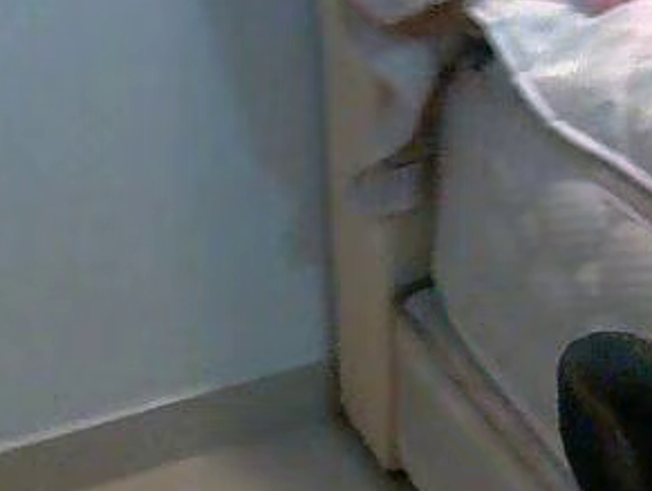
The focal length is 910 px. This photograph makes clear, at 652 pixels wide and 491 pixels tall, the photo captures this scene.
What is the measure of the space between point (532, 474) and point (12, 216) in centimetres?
51.7

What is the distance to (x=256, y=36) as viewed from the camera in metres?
0.86

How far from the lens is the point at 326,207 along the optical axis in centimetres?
95.5

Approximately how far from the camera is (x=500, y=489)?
2.438ft

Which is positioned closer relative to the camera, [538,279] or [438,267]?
[538,279]

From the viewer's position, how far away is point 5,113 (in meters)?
0.81

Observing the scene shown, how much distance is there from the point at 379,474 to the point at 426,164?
0.41 m

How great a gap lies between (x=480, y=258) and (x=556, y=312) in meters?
0.10

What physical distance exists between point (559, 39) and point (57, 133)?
0.45 m

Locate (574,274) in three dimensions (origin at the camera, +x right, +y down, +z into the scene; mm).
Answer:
(152, 19, 595)

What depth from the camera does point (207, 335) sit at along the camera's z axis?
3.249ft

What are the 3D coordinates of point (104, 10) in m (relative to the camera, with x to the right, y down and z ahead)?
(-0.199, -0.210, 0.805)

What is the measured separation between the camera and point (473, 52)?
2.228 feet

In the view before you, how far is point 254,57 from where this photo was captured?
0.87 m

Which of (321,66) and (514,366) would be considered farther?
(321,66)

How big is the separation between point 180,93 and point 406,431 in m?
0.39

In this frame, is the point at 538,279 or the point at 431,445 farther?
the point at 431,445

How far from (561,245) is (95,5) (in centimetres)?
45.6

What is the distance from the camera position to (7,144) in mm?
819

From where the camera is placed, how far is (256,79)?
88.3 cm

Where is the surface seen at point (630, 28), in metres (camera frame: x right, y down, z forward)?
(0.184, -0.133, 0.597)
